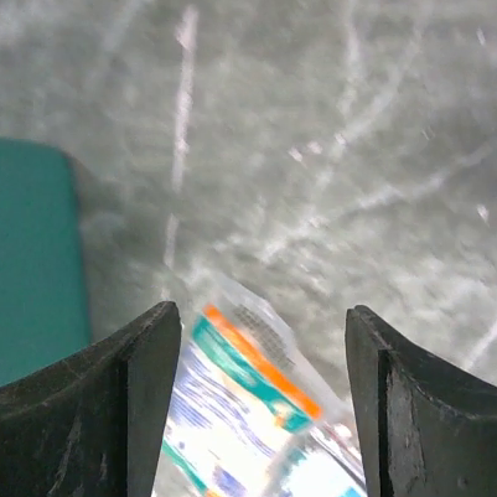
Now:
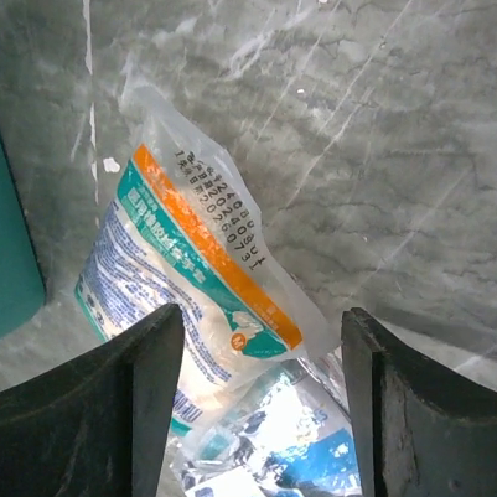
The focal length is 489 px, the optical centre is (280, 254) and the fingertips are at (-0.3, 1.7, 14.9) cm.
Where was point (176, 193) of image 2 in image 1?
[233, 329]
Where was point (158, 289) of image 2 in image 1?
[217, 398]
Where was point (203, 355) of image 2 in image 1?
[253, 440]
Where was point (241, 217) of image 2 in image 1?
[273, 338]
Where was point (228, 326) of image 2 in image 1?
[270, 413]
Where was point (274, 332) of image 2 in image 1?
[301, 410]
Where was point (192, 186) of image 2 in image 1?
[242, 323]
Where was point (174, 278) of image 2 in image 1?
[229, 386]
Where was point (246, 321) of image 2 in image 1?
[282, 406]
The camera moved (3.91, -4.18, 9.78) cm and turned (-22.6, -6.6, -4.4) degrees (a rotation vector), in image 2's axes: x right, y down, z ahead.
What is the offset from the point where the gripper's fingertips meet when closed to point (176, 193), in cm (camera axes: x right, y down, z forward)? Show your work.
Same point in image 1: (233, 329)
Lens distortion: small
Corrected for the turn = (233, 329) rotated by (22.6, 6.6, 4.4) degrees = (292, 132)
Parallax in x = 292 - 176 = 116 px
Pixels from centre = 292 - 280 = 12 px
Depth = (focal length * move right - pixels from centre * move ahead) / parallax = (489 * 3.91 - 12 * 9.78) / 116 = (1911.99 - 117.36) / 116 = 1794.63 / 116 = 15.5 cm
Right of the camera = (x - centre x) * depth / focal length = (176 - 280) * 15.5 / 489 = -3.3 cm
Down from the camera = (y - centre y) * depth / focal length = (193 - 254) * 15.5 / 489 = -1.9 cm
From the fingertips = (right, down, depth) - fingertips = (-3.3, -1.9, 15.5) - (-0.3, 1.7, 14.9) = (-3.0, -3.6, 0.6) cm
Between the fingers? no
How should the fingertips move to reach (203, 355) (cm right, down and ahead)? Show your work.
Same point in image 1: (253, 440)
Lens distortion: small
Corrected for the turn = (253, 440) rotated by (22.6, 6.6, 4.4) degrees = (304, 238)
Parallax in y = 238 - 355 = -117 px
Pixels from centre = 238 - 254 = -16 px
Depth = (focal length * move down - pixels from centre * move ahead) / parallax = (489 * (-4.18) - (-16) * 9.78) / (-117) = (-2044.02 - (-156.48)) / (-117) = -1887.54 / (-117) = 16.1 cm
Right of the camera = (x - centre x) * depth / focal length = (203 - 280) * 16.1 / 489 = -2.5 cm
Down from the camera = (y - centre y) * depth / focal length = (355 - 254) * 16.1 / 489 = 3.3 cm
From the fingertips = (right, down, depth) - fingertips = (-2.5, 3.3, 16.1) - (-0.3, 1.7, 14.9) = (-2.2, 1.6, 1.2) cm
Between the fingers? no
